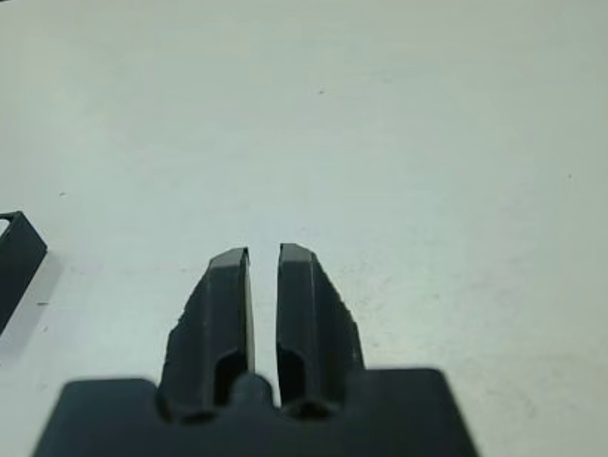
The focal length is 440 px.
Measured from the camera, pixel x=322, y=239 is 17.6cm away.
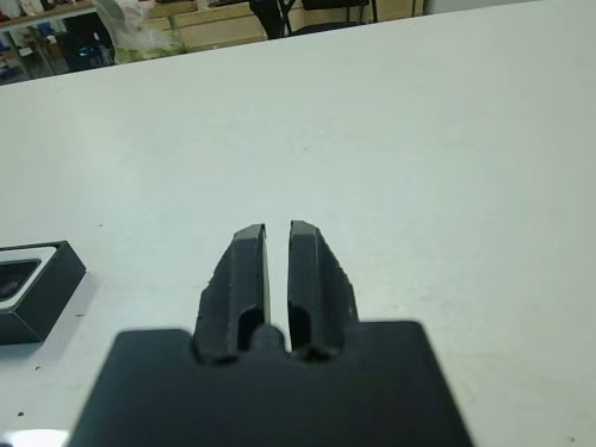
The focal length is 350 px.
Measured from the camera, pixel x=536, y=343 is 13.0cm away.
